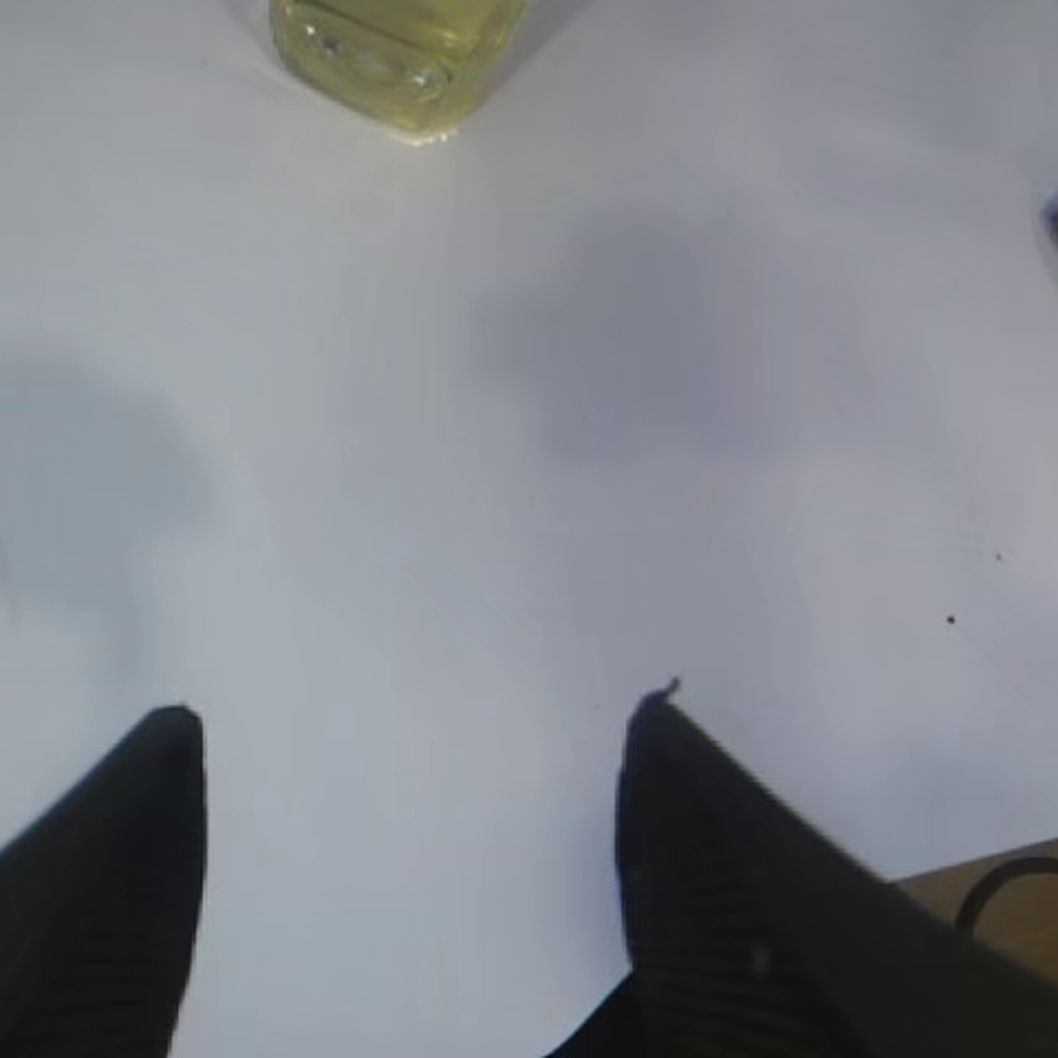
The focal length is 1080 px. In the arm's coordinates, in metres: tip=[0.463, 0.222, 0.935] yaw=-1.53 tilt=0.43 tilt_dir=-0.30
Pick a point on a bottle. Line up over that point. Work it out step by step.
Bottle: pixel (411, 65)
Where the gripper would land: (306, 635)
Offset right in the image: about 0.021 m
Offset up in the image: about 0.142 m
Image right, in the arm's axes = (cos(yaw), sin(yaw)) = (cos(-1.53), sin(-1.53)) = (0.041, -0.999)
Image up, in the arm's axes = (-sin(yaw), cos(yaw)) = (0.999, 0.041)
Move = offset right * image right + offset up * image up = 0.021 * (0.041, -0.999) + 0.142 * (0.999, 0.041) = (0.143, -0.015) m
New position = tip + move = (0.463, 0.222) + (0.143, -0.015) = (0.606, 0.207) m
Distance to move = sqrt(0.143^2 + (-0.015)^2) = 0.144 m
Lined up before the move (within 0.02 m)? 0.144 >= 0.02, so no
